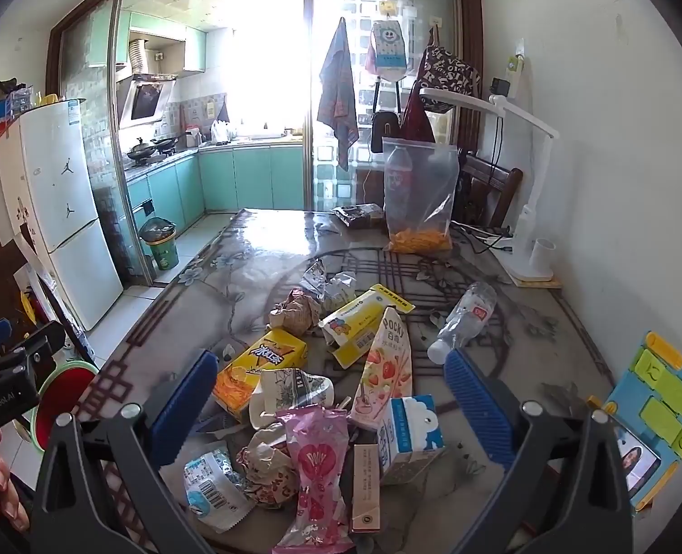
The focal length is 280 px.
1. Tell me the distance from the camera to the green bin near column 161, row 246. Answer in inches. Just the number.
70.9
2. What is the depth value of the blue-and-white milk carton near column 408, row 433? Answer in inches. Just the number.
7.1
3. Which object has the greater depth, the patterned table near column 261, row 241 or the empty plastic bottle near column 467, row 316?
patterned table
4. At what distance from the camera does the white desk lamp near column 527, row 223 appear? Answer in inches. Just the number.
23.7
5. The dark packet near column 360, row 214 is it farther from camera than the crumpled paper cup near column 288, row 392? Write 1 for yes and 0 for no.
1
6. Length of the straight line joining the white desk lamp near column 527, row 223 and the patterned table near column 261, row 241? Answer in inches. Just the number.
27.5
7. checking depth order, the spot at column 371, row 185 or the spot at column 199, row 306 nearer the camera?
spot at column 199, row 306
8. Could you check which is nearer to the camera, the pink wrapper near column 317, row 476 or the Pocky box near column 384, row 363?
pink wrapper
